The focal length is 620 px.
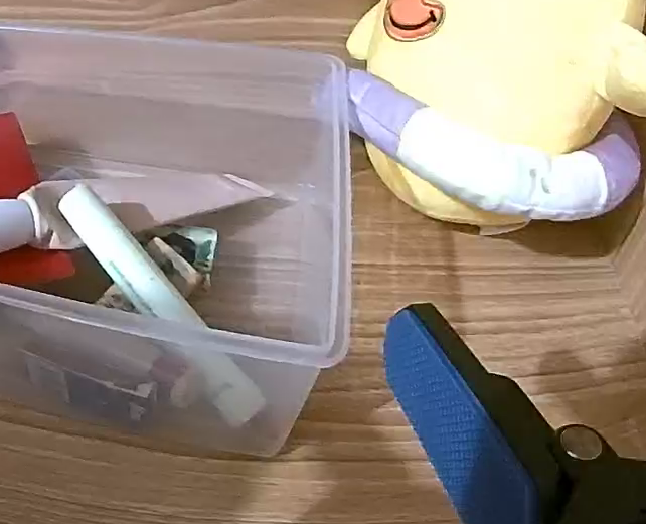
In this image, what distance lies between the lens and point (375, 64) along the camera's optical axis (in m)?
0.280

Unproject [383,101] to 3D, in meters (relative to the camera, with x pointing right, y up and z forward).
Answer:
(0.026, 0.063, 0.248)

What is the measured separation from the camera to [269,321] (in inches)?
10.20

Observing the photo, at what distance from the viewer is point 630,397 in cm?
26.0

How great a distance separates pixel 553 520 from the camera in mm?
69

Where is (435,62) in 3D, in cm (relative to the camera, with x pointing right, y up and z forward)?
(4.9, 7.8, 24.6)

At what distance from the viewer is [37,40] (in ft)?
0.846

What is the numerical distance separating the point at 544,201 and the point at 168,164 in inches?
7.39

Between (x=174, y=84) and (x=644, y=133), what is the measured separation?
0.787 feet

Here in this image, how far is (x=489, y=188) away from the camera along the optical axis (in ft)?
0.751

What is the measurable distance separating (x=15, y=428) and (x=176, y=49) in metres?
0.179

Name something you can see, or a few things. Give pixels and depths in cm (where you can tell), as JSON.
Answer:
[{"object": "yellow chick plush", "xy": [509, 44], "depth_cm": 22.9}, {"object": "clear plastic bin", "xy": [323, 175]}]

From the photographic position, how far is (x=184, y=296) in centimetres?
23.8

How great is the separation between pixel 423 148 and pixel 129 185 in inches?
5.85

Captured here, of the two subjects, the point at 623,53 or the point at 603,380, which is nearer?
the point at 623,53

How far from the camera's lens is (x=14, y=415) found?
8.13 inches

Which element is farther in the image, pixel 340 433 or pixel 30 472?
pixel 340 433

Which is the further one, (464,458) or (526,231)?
(526,231)
